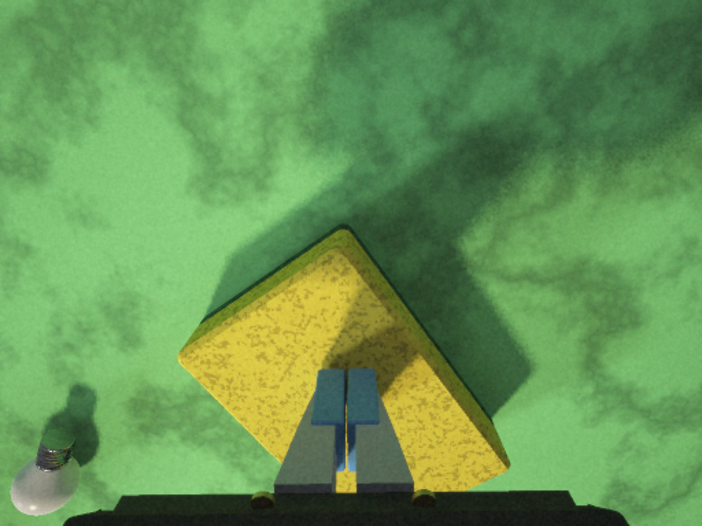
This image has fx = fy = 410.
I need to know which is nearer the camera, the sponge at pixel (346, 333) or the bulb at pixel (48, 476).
sponge
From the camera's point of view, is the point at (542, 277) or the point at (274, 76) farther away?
point at (542, 277)
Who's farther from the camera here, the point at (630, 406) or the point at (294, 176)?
point at (630, 406)
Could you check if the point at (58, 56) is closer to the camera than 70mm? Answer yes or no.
No.
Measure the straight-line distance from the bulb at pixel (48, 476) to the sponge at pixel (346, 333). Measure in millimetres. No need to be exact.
139
